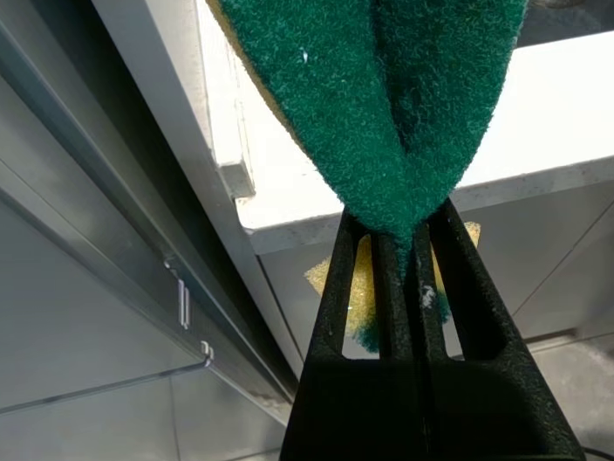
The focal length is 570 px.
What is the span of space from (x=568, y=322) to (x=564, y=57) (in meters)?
0.713

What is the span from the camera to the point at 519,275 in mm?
648

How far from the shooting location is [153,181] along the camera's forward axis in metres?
0.316

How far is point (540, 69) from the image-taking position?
387 mm

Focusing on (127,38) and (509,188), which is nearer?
(127,38)

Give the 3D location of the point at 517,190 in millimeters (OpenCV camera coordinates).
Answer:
(146, -27, 379)

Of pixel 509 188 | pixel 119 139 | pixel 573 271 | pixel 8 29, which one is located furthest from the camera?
pixel 573 271

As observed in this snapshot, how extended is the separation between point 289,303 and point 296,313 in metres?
0.037

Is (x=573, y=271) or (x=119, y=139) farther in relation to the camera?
(x=573, y=271)

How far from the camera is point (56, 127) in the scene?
233 millimetres

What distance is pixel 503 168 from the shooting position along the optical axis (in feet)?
1.186

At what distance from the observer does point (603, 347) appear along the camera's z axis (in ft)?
3.716

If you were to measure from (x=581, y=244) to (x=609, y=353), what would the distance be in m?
0.683

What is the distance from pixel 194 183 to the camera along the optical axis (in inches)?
12.54

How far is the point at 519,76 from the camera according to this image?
0.386 metres

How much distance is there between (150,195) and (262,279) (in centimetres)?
14.6

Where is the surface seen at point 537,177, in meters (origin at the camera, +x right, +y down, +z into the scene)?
(0.155, -0.035, 0.368)
